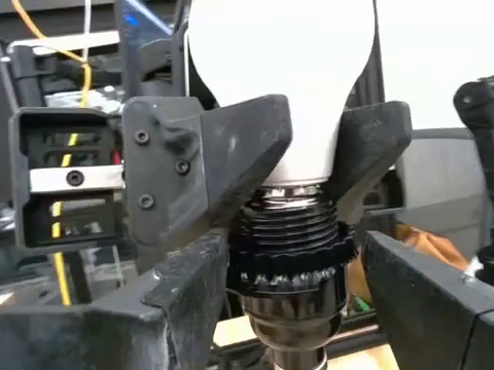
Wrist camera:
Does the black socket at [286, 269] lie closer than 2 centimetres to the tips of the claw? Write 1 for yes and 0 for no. 1
